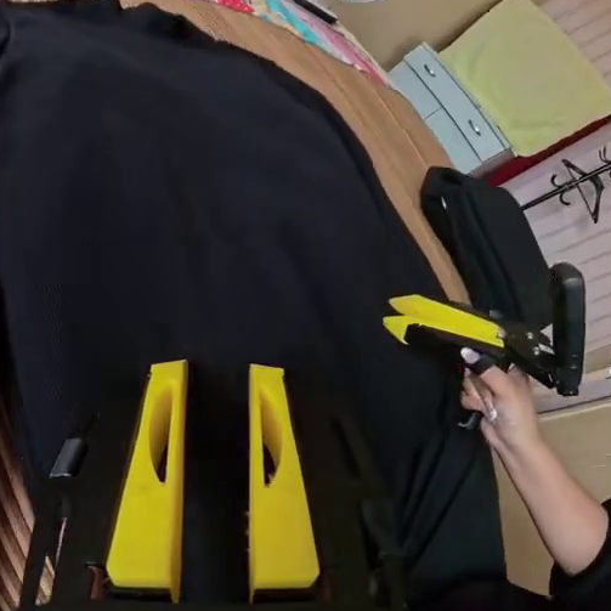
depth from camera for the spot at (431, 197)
~81.9 cm

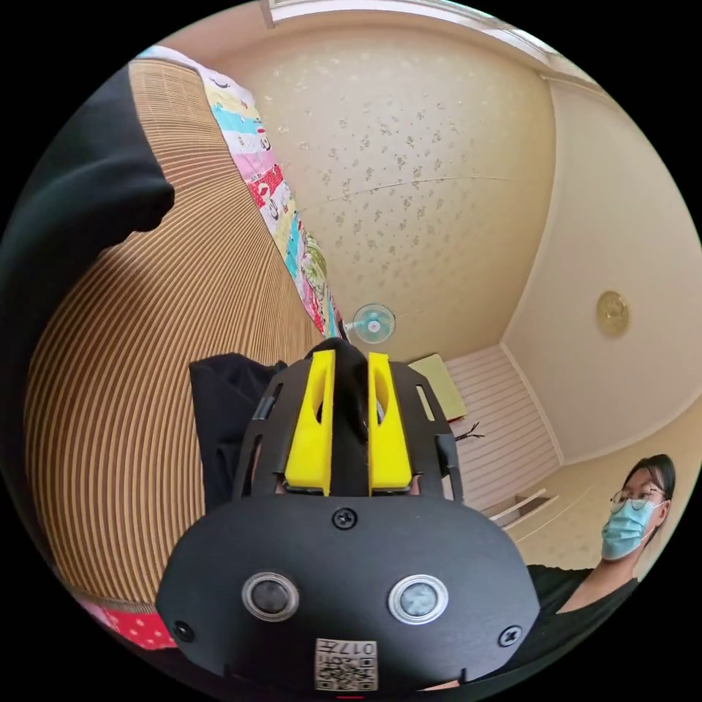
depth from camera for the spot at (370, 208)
~142.3 cm

